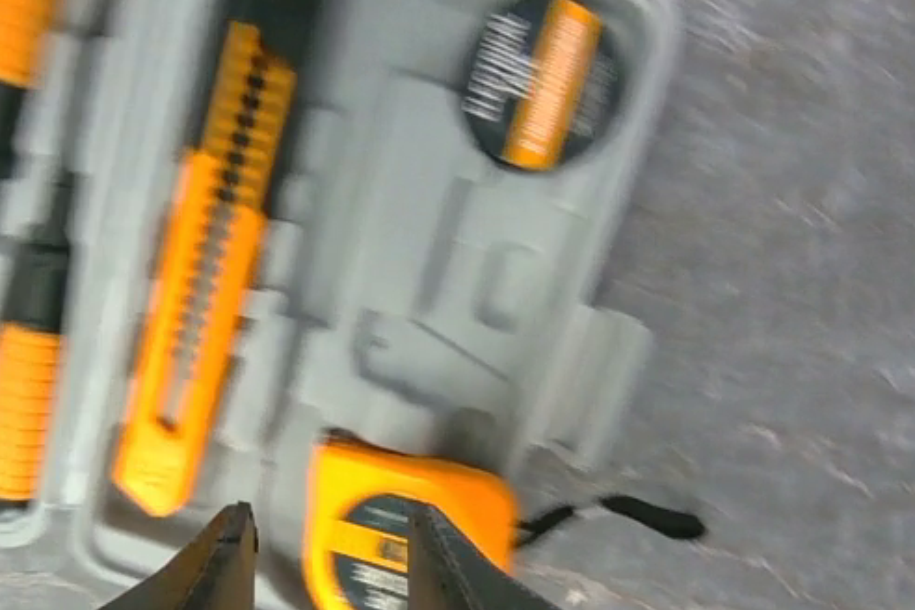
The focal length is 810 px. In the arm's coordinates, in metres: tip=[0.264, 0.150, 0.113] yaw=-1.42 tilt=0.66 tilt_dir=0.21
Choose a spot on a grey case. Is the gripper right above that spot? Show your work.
Grey case: at (421, 339)
Going straight down, the gripper lands at: (349, 417)
Error right in the image ≈ 0.022 m
Error up in the image ≈ 0.022 m
Image right, in the arm's axes = (cos(yaw), sin(yaw)) = (cos(-1.42), sin(-1.42)) = (0.150, -0.989)
Image up, in the arm's axes = (-sin(yaw), cos(yaw)) = (0.989, 0.150)
Move = error right × image right + error up × image up = 0.022 × (0.150, -0.989) + 0.022 × (0.989, 0.150) = (0.025, -0.018) m
New position = tip + move = (0.264, 0.150) + (0.025, -0.018) = (0.289, 0.132) m
Length of the move = √(0.025² + (-0.018)²) = 0.031 m
Lined up (within 0.02 m)? 0.031 ≥ 0.02, so no
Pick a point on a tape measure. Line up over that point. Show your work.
Tape measure: at (372, 480)
Going straight down, the gripper lands at: (349, 417)
Error right in the image ≈ 0.008 m
Error up in the image ≈ -0.015 m
Image right, in the arm's axes = (cos(yaw), sin(yaw)) = (cos(-1.42), sin(-1.42)) = (0.150, -0.989)
Image up, in the arm's axes = (-sin(yaw), cos(yaw)) = (0.989, 0.150)
Move = error right × image right + error up × image up = 0.008 × (0.150, -0.989) + (-0.015) × (0.989, 0.150) = (-0.014, -0.010) m
New position = tip + move = (0.264, 0.150) + (-0.014, -0.010) = (0.250, 0.140) m
Length of the move = √((-0.014)² + (-0.010)²) = 0.017 m
Lined up to begin with (within 0.02 m)? 0.017 < 0.02, so yes
